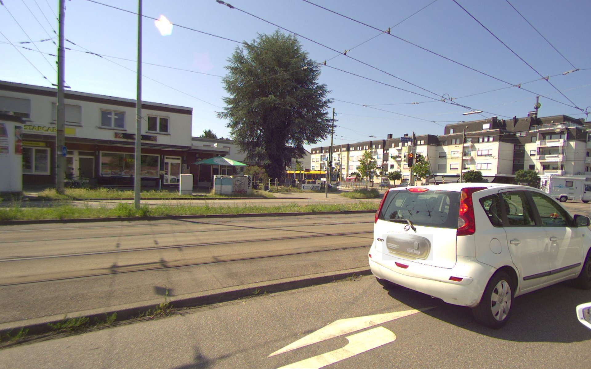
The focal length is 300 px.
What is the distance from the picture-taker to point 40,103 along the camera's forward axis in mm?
21447

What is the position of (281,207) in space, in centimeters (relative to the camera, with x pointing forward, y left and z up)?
(1283, 69, -83)

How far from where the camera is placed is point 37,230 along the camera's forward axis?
7.26 meters

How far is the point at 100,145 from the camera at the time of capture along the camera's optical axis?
2508cm

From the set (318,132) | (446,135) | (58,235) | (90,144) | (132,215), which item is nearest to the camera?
(58,235)

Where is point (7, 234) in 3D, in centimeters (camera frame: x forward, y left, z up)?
(668, 640, -101)

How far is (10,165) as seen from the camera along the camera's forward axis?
15.7 m

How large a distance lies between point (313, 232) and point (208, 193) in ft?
48.9

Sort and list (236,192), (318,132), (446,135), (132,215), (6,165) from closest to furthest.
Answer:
(132,215), (6,165), (236,192), (318,132), (446,135)

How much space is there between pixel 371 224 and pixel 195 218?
718 centimetres

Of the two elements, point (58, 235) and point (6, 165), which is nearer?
point (58, 235)

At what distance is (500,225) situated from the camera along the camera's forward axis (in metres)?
3.45

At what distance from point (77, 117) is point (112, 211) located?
706 inches

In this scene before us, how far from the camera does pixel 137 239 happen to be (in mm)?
6707

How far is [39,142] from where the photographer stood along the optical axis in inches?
905

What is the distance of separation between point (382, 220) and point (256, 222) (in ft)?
19.9

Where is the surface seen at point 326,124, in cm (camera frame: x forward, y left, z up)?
(4108, -386, 811)

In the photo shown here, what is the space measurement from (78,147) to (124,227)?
21.3 metres

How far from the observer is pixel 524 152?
62.3m

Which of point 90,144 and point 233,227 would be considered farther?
point 90,144

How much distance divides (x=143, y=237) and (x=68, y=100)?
21.7 meters

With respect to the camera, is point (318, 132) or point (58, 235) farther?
point (318, 132)

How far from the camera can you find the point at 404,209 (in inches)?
176
